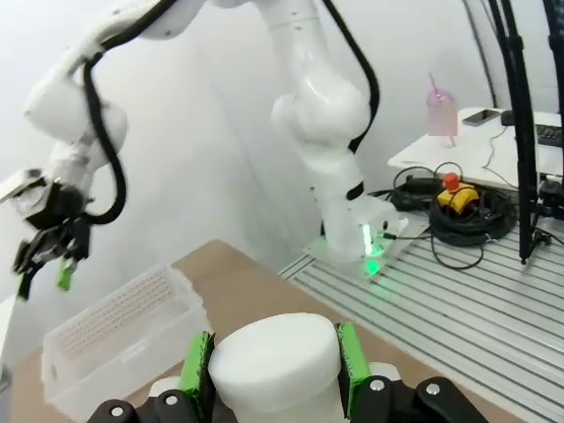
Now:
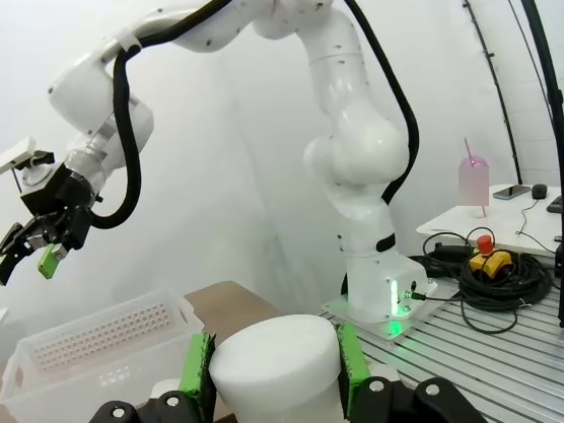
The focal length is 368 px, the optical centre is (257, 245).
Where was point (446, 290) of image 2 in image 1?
[417, 226]
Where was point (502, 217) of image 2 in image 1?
[471, 147]
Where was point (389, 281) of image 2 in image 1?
[361, 225]
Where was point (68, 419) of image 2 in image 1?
[105, 399]
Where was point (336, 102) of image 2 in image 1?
[295, 69]
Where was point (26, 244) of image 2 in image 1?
[38, 259]
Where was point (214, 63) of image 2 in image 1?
hidden
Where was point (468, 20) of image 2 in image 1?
out of view
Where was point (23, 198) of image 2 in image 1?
[26, 219]
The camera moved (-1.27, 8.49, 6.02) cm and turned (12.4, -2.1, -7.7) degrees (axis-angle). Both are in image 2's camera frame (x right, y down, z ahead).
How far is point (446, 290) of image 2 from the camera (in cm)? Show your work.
Match in image 1: (417, 226)
Lens distortion: too large to triangulate
Depth ≈ 74.4 cm
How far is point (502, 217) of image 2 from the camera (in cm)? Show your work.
Match in image 1: (471, 147)
Lens distortion: too large to triangulate
Depth ≈ 91.2 cm
